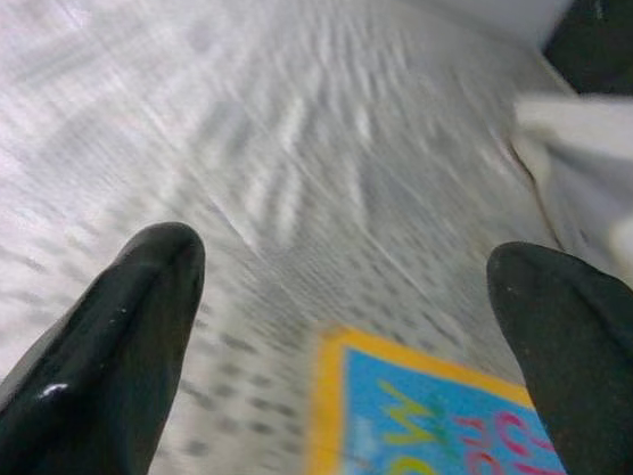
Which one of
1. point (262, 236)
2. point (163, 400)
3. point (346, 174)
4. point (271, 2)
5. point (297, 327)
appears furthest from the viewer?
point (271, 2)

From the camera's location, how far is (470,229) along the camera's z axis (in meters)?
0.413

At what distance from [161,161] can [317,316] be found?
163 mm

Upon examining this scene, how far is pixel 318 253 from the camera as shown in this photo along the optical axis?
31.9 cm

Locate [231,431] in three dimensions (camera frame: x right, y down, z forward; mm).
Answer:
(-39, 88, 212)

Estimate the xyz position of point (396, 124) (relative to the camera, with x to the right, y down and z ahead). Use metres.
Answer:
(0.091, -0.129, 0.522)

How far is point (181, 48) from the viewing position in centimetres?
47.7

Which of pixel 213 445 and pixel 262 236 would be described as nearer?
pixel 213 445

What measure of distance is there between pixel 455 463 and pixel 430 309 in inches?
4.13

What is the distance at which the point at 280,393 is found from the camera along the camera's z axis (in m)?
0.233

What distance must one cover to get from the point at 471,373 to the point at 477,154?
327mm

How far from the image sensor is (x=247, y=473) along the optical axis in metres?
0.201

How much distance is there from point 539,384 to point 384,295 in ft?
0.743

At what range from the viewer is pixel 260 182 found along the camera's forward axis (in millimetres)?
356

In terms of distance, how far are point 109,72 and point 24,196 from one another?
17.7 cm

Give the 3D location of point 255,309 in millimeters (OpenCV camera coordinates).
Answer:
(-35, 41, 266)

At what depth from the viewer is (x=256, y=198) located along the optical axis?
340 mm

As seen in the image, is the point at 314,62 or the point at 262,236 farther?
the point at 314,62

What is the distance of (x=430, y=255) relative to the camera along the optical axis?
362 millimetres

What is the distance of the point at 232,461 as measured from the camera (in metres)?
0.203

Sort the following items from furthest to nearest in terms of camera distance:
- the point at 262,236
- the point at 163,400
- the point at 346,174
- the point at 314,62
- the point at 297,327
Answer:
the point at 314,62, the point at 346,174, the point at 262,236, the point at 297,327, the point at 163,400

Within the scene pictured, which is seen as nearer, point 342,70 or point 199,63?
point 199,63

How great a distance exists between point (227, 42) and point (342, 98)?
14.7 cm
